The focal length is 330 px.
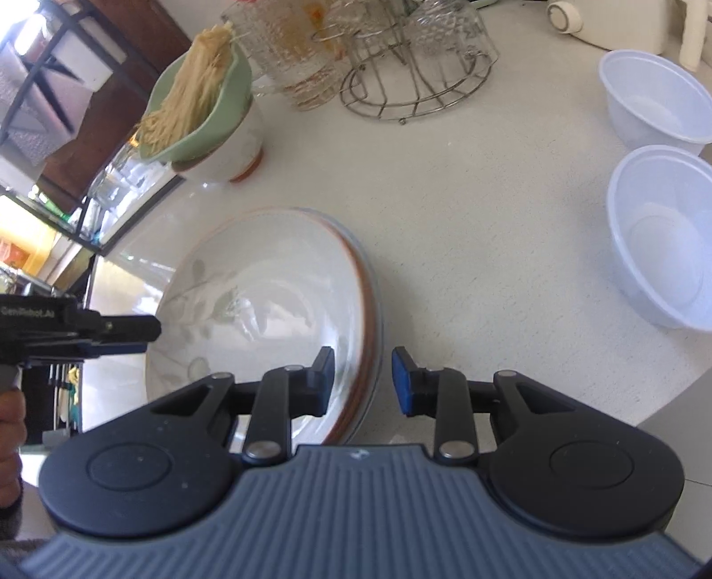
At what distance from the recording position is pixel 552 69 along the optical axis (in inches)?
9.54

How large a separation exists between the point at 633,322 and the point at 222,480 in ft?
0.696

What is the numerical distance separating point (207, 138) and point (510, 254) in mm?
262

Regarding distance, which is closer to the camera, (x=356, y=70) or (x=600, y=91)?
(x=600, y=91)

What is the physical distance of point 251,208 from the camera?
313 mm

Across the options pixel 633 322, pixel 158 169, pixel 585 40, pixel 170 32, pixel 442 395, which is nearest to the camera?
pixel 442 395

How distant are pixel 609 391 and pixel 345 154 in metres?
0.280

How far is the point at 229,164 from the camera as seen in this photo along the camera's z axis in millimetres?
297

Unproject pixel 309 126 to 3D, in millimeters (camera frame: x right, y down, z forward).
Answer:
(-56, -161, 333)

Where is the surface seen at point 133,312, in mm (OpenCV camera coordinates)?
(-282, 49, 336)

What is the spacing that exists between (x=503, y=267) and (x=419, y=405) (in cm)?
13.2

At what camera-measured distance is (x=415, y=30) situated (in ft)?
0.703

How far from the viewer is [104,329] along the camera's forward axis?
151 millimetres

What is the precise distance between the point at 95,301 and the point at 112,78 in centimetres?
34.4

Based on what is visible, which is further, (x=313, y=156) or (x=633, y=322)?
(x=313, y=156)

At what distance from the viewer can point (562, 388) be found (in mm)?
152

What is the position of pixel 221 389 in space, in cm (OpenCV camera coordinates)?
(-3.7, 3.0, 7.8)

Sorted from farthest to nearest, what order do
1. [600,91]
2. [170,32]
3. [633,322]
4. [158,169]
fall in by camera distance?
[158,169] → [170,32] → [600,91] → [633,322]

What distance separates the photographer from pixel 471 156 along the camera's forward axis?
0.237 meters

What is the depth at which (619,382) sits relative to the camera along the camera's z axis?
5.42 inches

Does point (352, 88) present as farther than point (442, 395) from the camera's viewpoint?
Yes

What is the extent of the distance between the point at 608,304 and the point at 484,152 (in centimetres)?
14.6

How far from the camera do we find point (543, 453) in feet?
0.165
